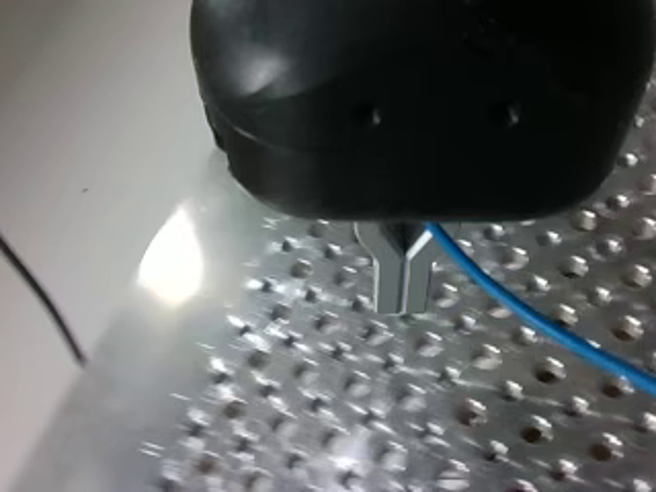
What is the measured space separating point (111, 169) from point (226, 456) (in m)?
0.177

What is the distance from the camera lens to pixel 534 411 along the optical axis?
19.1 centimetres

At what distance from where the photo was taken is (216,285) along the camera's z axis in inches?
10.09

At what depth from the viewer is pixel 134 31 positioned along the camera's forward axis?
39.9 centimetres

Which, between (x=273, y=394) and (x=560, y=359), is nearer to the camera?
(x=560, y=359)

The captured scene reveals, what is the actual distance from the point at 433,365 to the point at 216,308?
91 millimetres

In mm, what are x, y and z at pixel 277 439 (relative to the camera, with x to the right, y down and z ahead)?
(-17, 65, 210)

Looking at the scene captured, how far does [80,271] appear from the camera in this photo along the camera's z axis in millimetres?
292

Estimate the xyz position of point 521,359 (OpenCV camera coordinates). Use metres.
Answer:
(0.063, 0.037, 0.201)

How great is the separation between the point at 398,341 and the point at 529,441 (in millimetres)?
55

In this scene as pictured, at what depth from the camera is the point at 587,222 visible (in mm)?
222

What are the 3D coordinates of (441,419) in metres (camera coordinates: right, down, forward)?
(0.036, 0.056, 0.198)

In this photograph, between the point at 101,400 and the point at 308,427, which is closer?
the point at 308,427

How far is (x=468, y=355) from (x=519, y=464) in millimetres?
38

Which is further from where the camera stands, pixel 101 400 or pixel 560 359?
pixel 101 400

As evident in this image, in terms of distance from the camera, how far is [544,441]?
0.608 ft

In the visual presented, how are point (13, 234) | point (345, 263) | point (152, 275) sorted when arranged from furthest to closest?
point (13, 234)
point (152, 275)
point (345, 263)

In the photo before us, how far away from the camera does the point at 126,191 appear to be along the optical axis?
313 mm

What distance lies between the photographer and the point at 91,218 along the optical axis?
0.310 meters

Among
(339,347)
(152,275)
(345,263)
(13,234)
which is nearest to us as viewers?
(339,347)

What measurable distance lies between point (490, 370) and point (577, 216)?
2.67 inches

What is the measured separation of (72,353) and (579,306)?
0.202 metres

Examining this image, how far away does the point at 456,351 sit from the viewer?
0.209m
